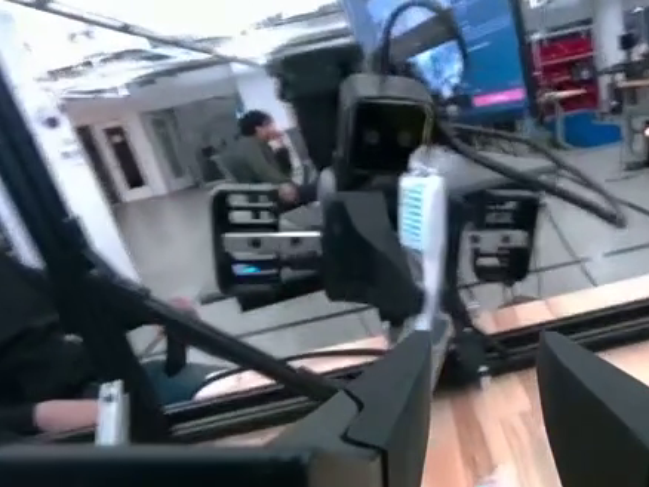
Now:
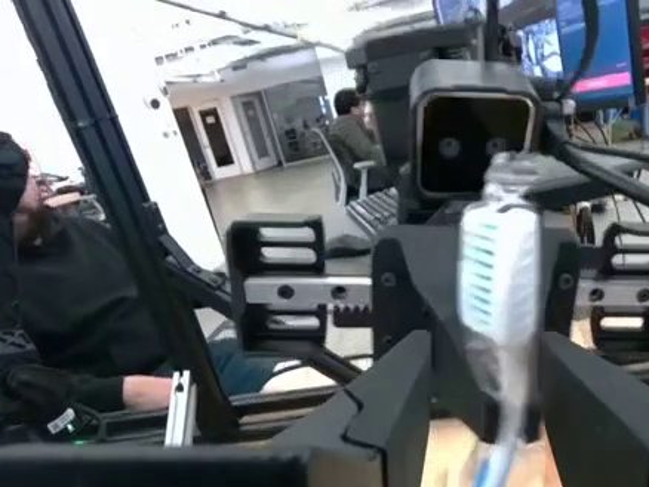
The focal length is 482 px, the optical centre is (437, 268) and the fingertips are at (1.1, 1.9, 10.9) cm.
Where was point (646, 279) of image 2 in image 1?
[508, 229]
